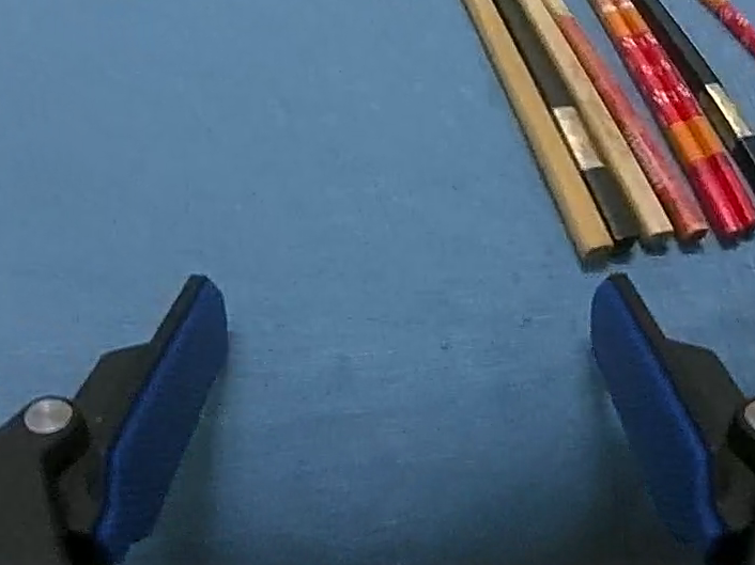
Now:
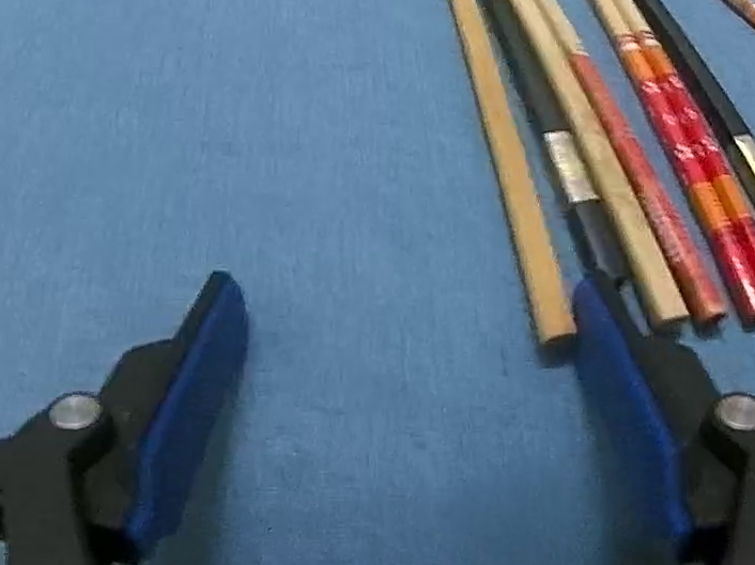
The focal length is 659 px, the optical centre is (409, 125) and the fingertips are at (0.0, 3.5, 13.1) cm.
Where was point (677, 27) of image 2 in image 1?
out of view
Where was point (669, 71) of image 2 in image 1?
[645, 29]
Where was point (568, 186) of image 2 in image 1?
[559, 126]
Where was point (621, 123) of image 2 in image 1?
[605, 72]
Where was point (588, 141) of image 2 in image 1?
[576, 87]
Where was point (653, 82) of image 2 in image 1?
[631, 38]
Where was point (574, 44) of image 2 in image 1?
[559, 6]
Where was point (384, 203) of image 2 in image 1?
[374, 169]
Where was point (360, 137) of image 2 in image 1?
[350, 107]
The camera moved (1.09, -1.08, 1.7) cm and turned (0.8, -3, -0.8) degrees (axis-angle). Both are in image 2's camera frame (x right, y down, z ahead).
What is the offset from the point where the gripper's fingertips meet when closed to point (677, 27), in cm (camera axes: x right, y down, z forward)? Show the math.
Match in image 1: out of view, so can't triangulate
Depth by eye ≈ 18.3 cm
Right of the camera ≈ 8.0 cm
Down from the camera ≈ -2.9 cm
Offset = (right, down, depth) - fingertips = (8.0, -2.9, 18.3) - (0.0, 3.5, 13.1) = (8.0, -6.4, 5.2) cm
Would closing now pinch that exact spot? no
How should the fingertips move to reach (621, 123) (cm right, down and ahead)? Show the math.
Match in image 1: (605, 72)
Lens distortion: small
Without the rotation = (605, 72) rotated by (-0.8, 3, 0.8) degrees = (644, 83)
Disparity in y = 83 - 123 = -40 px
Pixels from centre = 83 - 125 = -42 px
Depth = (focal length * move down - pixels from centre * move ahead) / disparity = (659 * (-1.08) - (-42) * 1.7) / (-40) = (-711.72 - (-71.4)) / (-40) = -640.32 / (-40) = 16.0 cm
Right of the camera ≈ 5.3 cm
Down from the camera ≈ -0.1 cm
Offset = (right, down, depth) - fingertips = (5.3, -0.1, 16.0) - (0.0, 3.5, 13.1) = (5.3, -3.6, 2.9) cm
Would closing now pinch that exact spot? no
